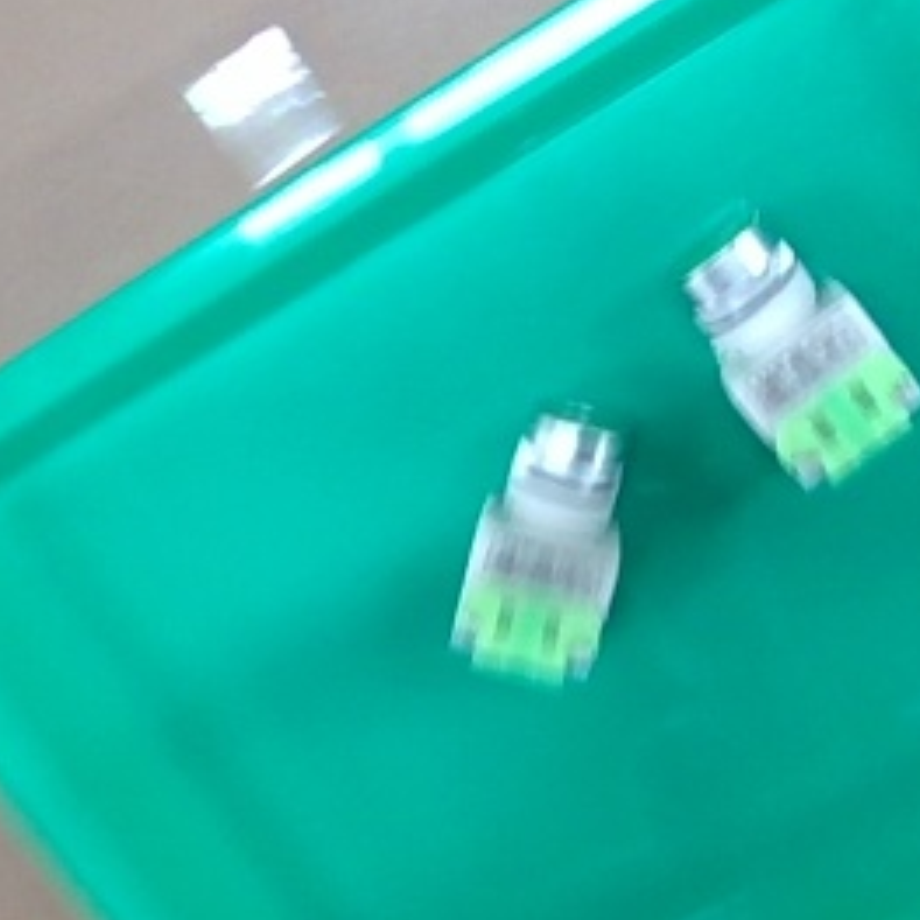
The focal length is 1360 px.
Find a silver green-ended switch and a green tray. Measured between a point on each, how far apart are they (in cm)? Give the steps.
Silver green-ended switch: at (543, 554), depth: about 33.9 cm
Green tray: at (460, 911), depth: about 39.8 cm
Difference across the image: about 11.0 cm
Depth difference = 39.8 - 33.9 = 5.9 cm
Distance = sqrt(difference across the image^2 + depth difference^2) = sqrt(11.0^2 + 5.9^2) = 12.5 cm
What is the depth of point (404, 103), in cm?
31.5
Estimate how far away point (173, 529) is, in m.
0.367
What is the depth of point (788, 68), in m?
0.332
